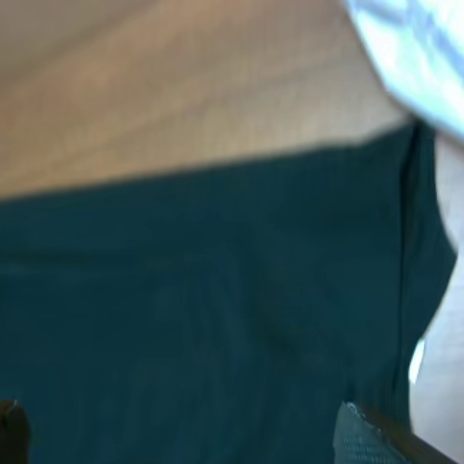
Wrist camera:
**How far is the fingertip position from the black cloth at x=186, y=306?**
36.5 centimetres

